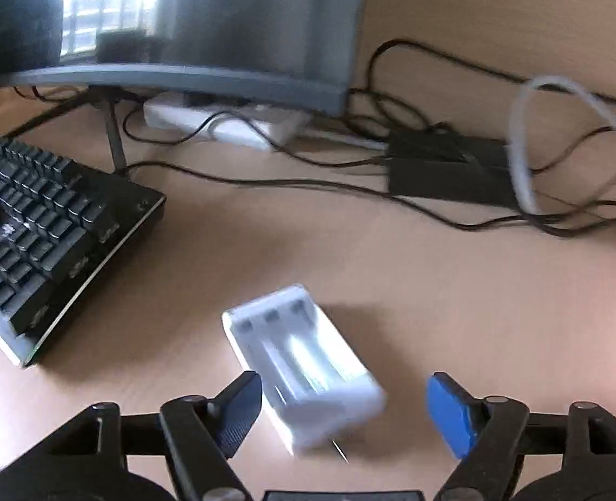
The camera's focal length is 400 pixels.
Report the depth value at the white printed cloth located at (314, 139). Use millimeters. can't see any white printed cloth
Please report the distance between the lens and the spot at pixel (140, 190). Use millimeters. 248 millimeters
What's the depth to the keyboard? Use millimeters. 215 millimeters
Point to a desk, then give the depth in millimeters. (446, 298), 230 millimeters
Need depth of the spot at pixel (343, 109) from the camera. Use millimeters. 207 millimeters
